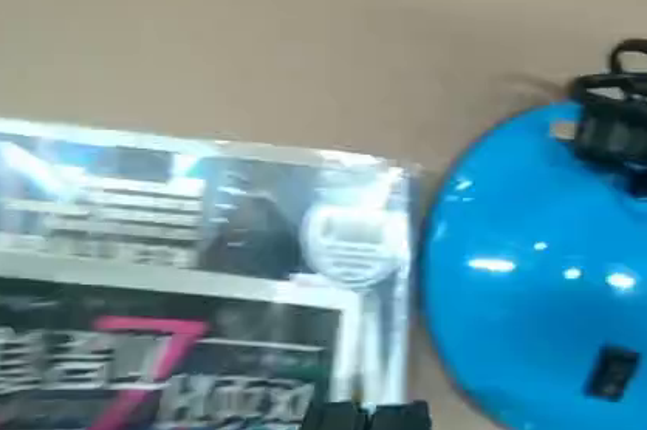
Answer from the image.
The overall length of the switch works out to 0.021 m.
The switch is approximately 0.014 m in width.
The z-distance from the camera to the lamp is 0.235 m.
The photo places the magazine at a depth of 0.181 m.
